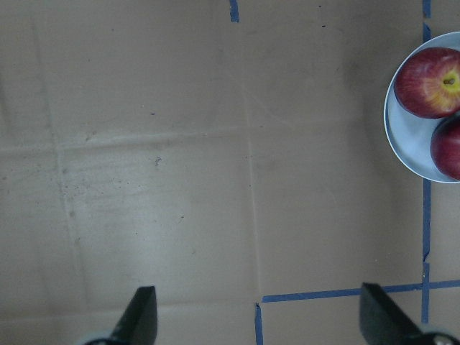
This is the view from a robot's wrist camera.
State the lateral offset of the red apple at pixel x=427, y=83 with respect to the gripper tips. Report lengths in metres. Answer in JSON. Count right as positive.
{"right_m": 0.197}
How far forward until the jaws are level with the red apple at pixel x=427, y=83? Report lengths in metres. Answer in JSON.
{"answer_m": 0.213}
